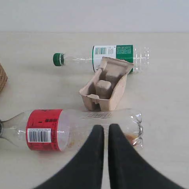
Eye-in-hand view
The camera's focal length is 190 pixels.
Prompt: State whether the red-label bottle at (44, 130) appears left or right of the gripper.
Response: left

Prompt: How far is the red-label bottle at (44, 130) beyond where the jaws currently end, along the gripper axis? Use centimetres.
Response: approx. 13cm

